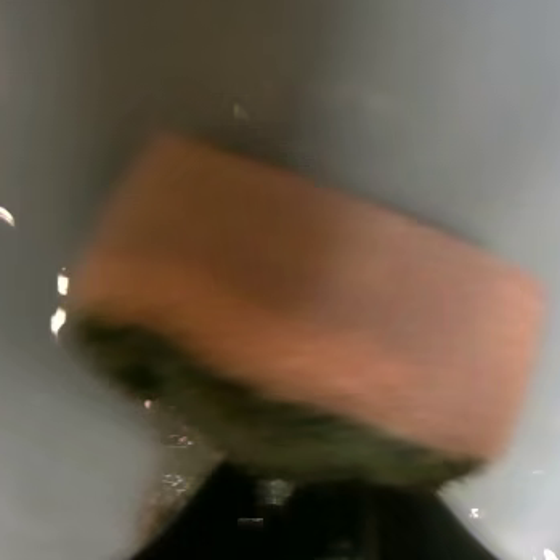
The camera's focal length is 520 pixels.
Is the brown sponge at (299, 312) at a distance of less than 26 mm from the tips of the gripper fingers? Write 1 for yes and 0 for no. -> 0
